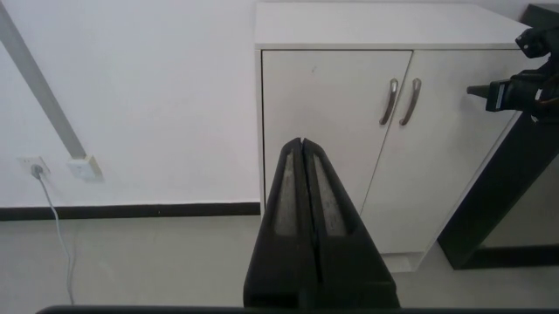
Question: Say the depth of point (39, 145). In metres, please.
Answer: 0.784 m

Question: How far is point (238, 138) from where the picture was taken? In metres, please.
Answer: 0.799 m

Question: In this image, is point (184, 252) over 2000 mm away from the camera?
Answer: no

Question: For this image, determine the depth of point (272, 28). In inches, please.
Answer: 16.9 in

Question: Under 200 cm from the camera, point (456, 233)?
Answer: yes

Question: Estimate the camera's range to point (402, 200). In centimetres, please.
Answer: 63.2 cm

